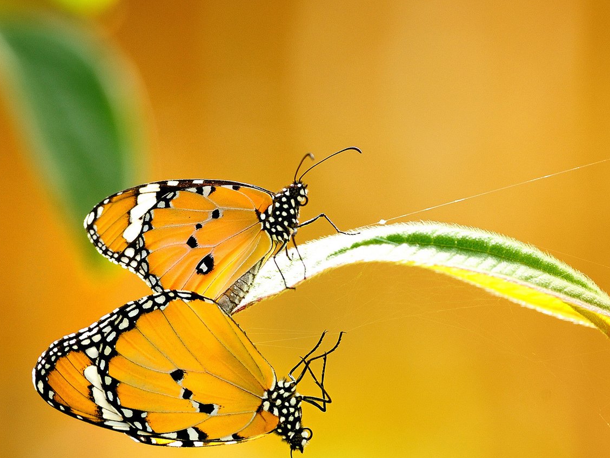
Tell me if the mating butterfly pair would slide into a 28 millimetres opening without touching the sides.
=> Nope.
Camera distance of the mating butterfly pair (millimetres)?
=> About 152 millimetres.
